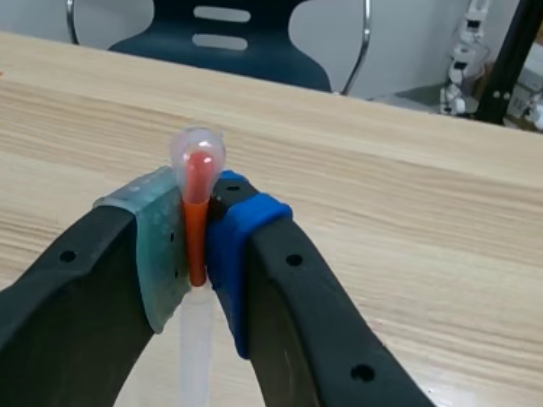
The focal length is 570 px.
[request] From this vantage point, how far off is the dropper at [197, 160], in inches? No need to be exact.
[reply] 4 in
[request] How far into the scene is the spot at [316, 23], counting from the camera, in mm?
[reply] 1402 mm
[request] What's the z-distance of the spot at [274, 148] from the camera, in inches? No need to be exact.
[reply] 15 in
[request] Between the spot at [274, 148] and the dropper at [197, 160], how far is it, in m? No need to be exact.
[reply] 0.28 m
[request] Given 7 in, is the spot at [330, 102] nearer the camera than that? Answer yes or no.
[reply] No
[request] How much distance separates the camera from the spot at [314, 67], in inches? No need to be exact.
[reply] 42 in
